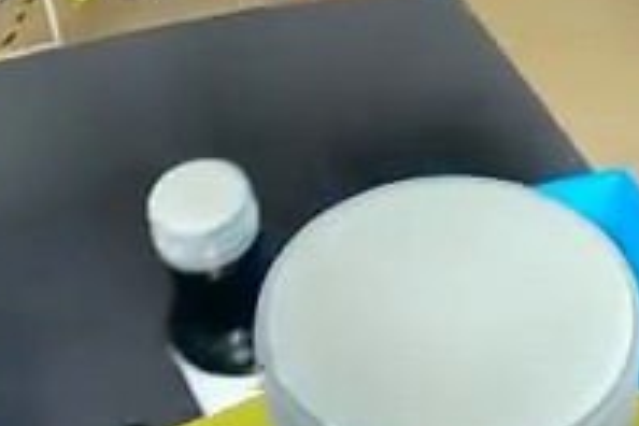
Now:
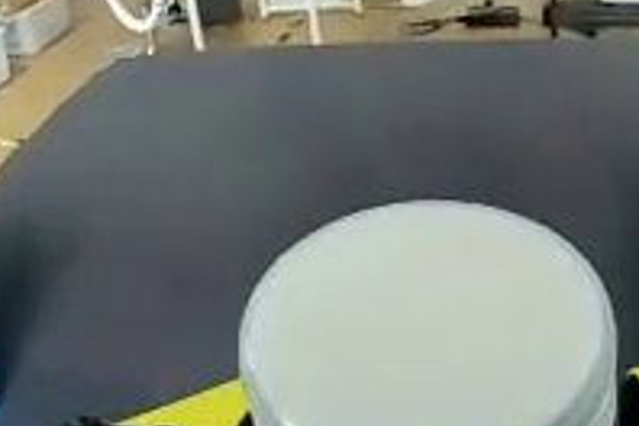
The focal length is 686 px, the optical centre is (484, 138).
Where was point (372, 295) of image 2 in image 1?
[194, 196]
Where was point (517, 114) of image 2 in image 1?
[238, 78]
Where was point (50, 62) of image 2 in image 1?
out of view
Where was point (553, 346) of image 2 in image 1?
moved
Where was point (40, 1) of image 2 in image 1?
out of view
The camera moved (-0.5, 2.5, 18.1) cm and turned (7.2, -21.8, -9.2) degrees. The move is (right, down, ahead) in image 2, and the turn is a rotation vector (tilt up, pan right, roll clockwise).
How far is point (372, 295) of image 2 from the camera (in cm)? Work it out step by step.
Same point in image 1: (194, 196)
Lens distortion: too large to triangulate
Depth by eye ≈ 7.2 cm
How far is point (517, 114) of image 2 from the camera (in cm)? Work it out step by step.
Same point in image 1: (238, 78)
Lens distortion: too large to triangulate
Depth by eye ≈ 50.5 cm
